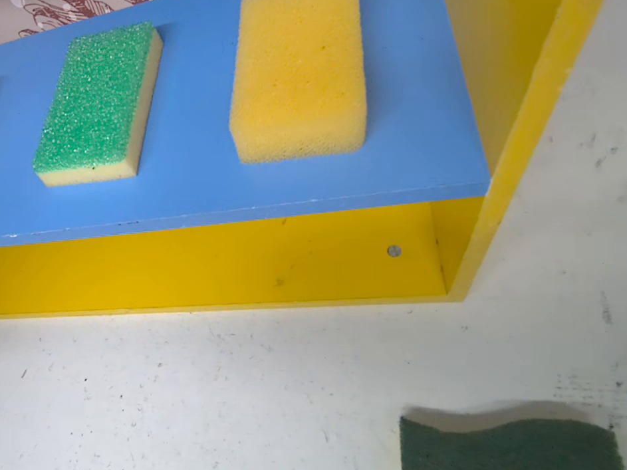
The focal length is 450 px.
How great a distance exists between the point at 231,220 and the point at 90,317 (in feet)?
0.71

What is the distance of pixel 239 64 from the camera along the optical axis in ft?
0.85

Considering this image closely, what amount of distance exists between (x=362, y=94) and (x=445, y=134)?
0.153 feet

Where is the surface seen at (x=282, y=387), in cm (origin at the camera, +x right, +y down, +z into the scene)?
(-2.6, 10.8, 34.3)

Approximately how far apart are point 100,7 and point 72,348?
44.5cm

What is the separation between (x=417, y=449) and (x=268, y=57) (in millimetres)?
237

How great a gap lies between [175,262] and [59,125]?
0.516 feet

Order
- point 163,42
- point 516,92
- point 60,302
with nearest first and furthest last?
point 516,92 < point 163,42 < point 60,302

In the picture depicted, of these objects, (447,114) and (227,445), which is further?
(227,445)

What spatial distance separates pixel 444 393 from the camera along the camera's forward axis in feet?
1.10

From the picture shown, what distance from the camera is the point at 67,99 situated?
0.905 feet

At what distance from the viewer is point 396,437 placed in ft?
1.06

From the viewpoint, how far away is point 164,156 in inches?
10.65

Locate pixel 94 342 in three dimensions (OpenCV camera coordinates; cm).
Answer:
(-19.6, 9.2, 36.8)

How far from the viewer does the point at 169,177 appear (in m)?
0.26

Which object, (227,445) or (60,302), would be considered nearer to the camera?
(227,445)

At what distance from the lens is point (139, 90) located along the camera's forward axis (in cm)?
27.8

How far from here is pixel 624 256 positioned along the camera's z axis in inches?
14.70

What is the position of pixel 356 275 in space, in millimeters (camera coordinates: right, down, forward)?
(27, 30, 368)

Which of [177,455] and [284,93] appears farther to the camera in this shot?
[177,455]

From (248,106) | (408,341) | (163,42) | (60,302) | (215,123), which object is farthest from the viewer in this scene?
(60,302)

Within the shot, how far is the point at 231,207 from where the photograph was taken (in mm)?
248

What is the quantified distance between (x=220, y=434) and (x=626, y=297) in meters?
0.28
